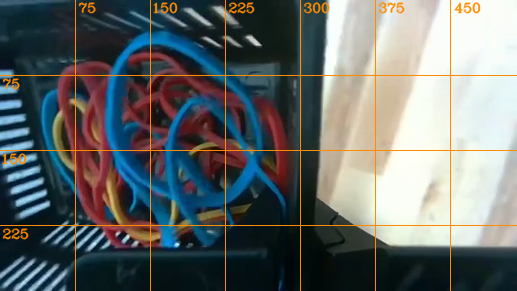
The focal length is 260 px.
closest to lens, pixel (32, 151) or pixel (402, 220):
pixel (32, 151)
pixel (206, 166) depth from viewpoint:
150 mm
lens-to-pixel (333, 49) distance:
265 mm
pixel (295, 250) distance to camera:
69 mm
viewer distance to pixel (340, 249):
56 mm
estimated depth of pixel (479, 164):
243 mm
